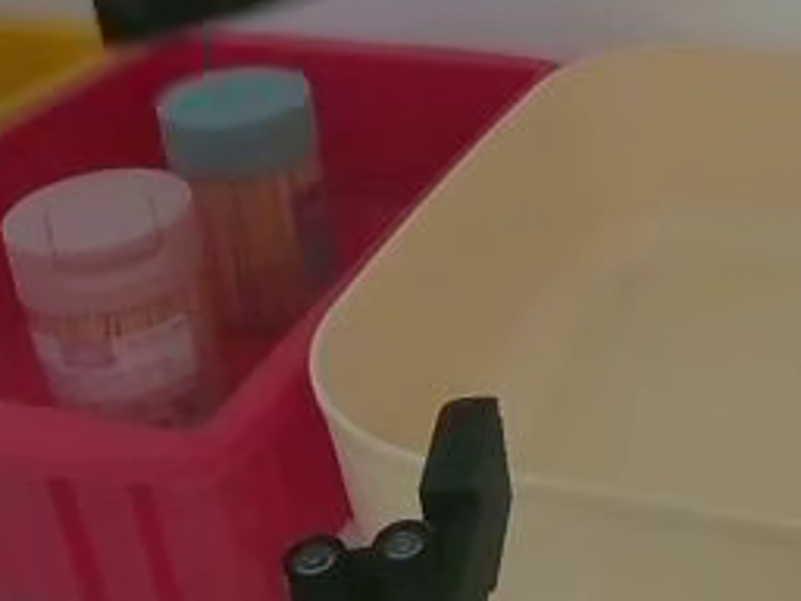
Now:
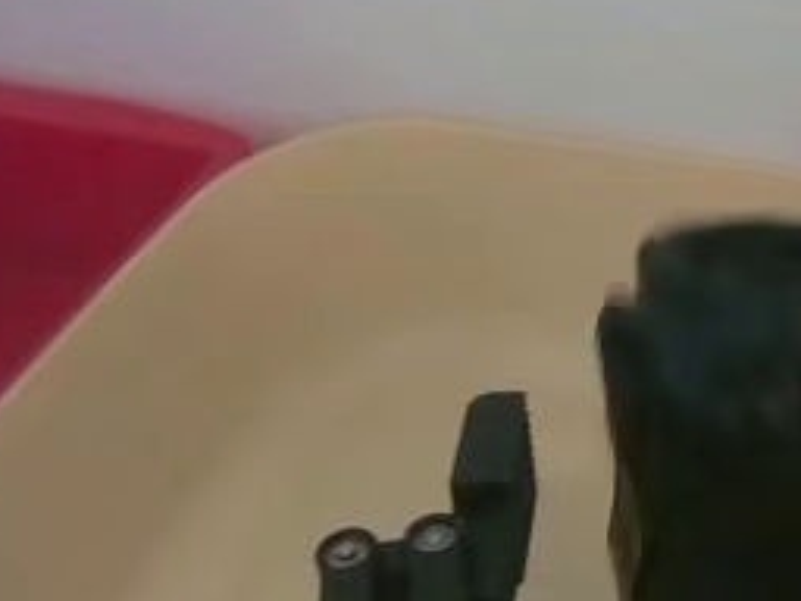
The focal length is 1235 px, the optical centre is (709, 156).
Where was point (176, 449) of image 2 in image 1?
[525, 262]
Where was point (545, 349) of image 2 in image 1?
[766, 231]
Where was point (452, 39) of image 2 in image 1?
out of view
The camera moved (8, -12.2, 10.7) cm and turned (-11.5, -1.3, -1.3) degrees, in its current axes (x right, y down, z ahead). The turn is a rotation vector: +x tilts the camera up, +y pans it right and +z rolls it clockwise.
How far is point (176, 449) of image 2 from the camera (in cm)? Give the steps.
Match in image 1: (525, 262)
Lens distortion: small
Without the rotation = (525, 262) rotated by (11.5, 1.3, 1.3) degrees = (554, 9)
Parallax in y = 9 - 449 = -440 px
Pixels from centre = 9 - 156 = -147 px
Depth = (focal length * move down - pixels from centre * move ahead) / parallax = (1235 * (-12.2) - (-147) * 10.7) / (-440) = (-15067 - (-1572.9)) / (-440) = -13494.1 / (-440) = 30.7 cm
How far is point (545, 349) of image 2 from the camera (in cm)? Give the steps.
Match in image 1: (766, 231)
Lens distortion: small
Without the rotation = (766, 231) rotated by (11.5, 1.3, 1.3) degrees = (796, -17)
Parallax in y = -17 - 349 = -366 px
Pixels from centre = -17 - 156 = -173 px
Depth = (focal length * move down - pixels from centre * move ahead) / parallax = (1235 * (-12.2) - (-173) * 10.7) / (-366) = (-15067 - (-1851.1)) / (-366) = -13215.9 / (-366) = 36.1 cm
